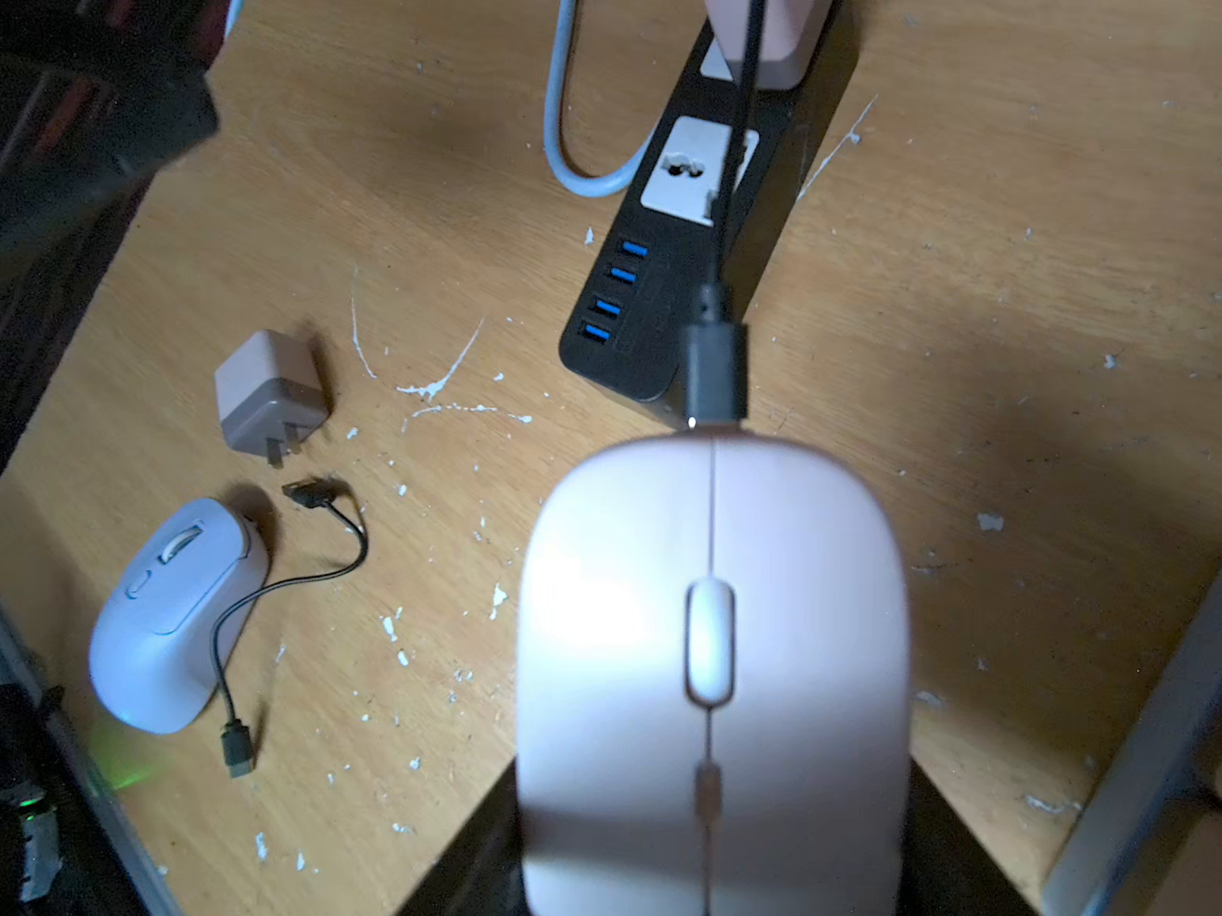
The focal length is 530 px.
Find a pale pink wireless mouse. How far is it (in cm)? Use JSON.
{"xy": [716, 601], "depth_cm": 6.9}
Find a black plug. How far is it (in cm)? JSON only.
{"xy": [236, 733], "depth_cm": 24.0}
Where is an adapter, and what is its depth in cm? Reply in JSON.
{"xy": [273, 406], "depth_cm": 24.8}
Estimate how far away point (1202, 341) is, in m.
0.153
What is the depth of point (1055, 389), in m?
0.163
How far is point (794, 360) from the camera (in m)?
0.193
